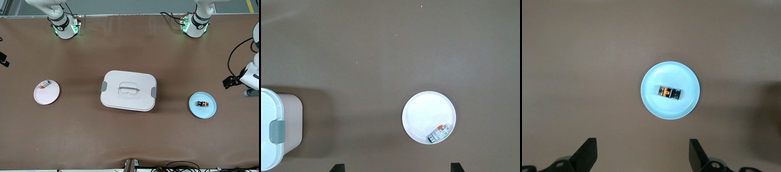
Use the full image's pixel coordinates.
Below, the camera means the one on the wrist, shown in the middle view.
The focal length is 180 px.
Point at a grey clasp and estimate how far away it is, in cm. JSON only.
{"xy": [278, 130], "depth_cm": 49.3}
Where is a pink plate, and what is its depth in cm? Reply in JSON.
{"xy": [420, 113], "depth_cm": 62.3}
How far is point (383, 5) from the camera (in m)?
0.608
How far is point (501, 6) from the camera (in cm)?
59.4
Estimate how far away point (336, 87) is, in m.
0.635
